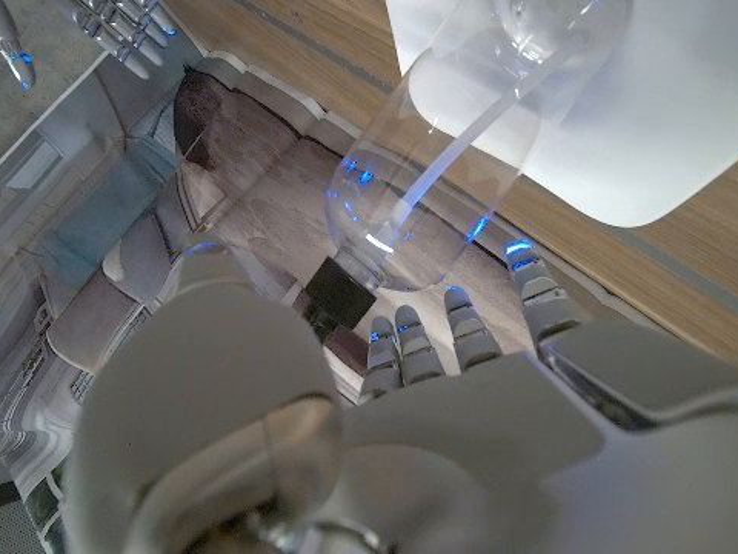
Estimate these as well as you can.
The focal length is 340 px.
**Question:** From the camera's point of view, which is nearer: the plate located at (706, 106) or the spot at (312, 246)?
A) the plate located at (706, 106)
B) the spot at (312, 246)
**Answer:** A) the plate located at (706, 106)

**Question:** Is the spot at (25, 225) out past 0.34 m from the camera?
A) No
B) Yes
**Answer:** B) Yes

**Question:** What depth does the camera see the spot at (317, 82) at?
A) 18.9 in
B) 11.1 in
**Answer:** A) 18.9 in

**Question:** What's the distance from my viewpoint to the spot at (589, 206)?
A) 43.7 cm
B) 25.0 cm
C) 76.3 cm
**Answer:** B) 25.0 cm

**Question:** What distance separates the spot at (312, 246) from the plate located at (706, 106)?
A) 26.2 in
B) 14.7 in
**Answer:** B) 14.7 in

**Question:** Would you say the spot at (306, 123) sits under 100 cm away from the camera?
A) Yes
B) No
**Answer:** A) Yes

